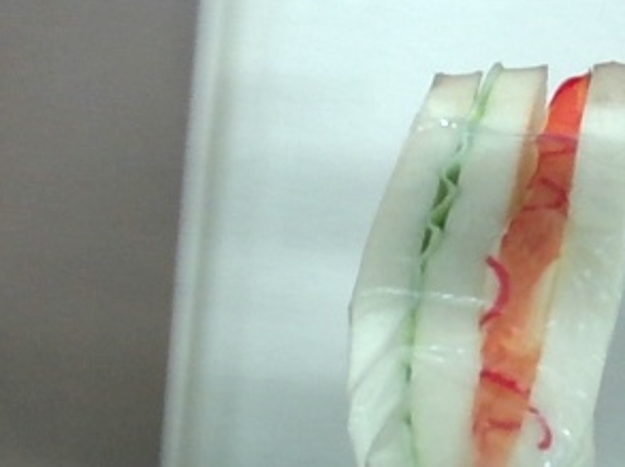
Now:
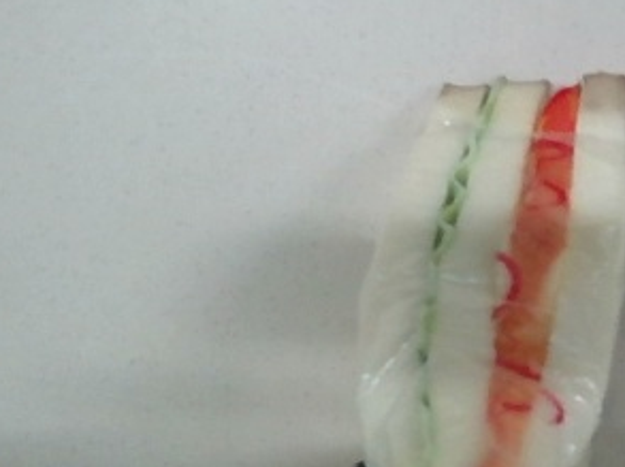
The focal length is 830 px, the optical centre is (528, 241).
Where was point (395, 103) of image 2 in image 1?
out of view
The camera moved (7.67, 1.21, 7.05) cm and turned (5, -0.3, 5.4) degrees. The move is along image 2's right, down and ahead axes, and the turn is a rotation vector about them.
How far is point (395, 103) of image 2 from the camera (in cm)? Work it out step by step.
Same point in image 1: out of view, so can't triangulate
Estimated depth ≈ 20.6 cm
